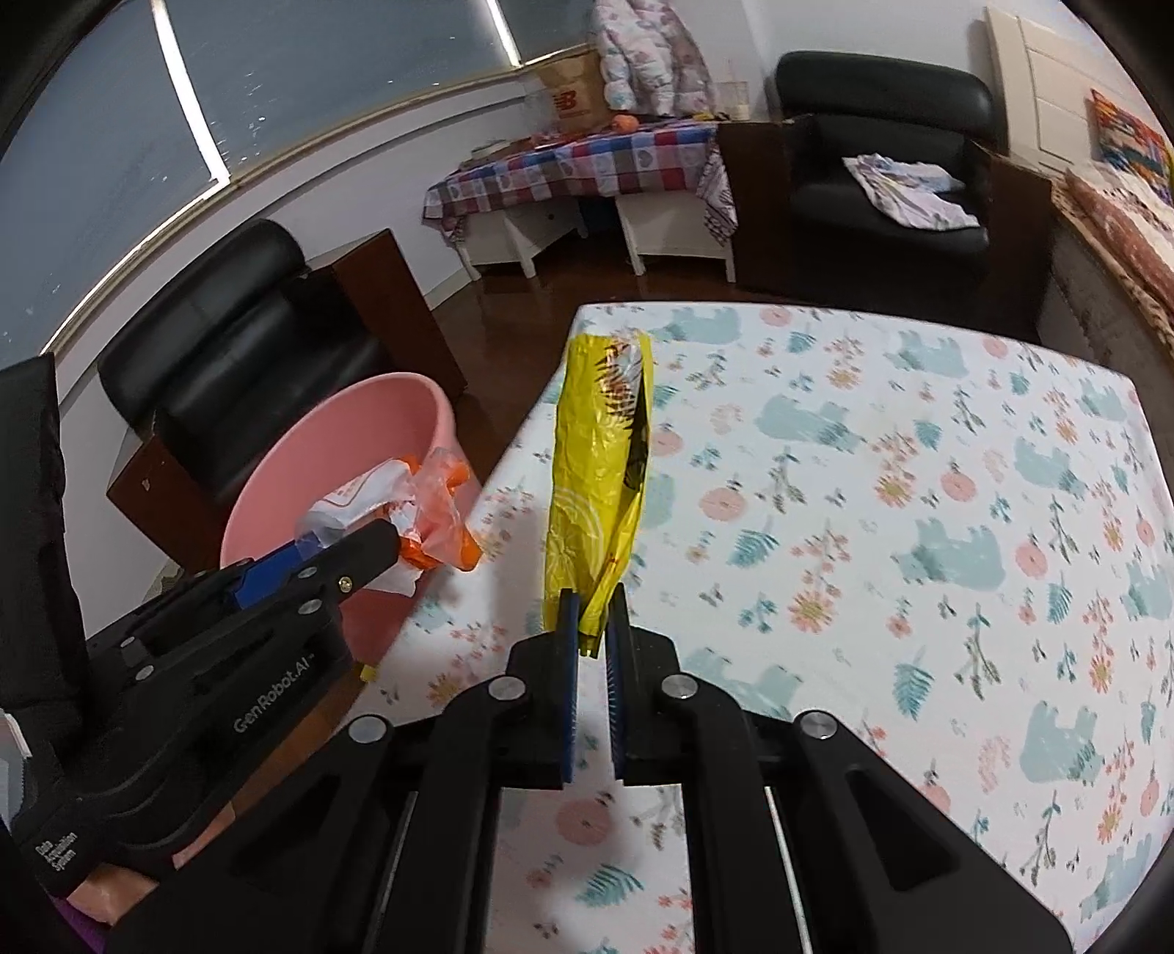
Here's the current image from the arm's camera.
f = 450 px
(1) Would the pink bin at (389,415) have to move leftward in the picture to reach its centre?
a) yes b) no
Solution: b
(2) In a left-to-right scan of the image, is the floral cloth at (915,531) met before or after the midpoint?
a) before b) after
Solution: b
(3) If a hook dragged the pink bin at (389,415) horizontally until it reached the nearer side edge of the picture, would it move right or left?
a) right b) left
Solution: b
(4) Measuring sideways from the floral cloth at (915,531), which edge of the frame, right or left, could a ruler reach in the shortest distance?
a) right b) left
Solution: a
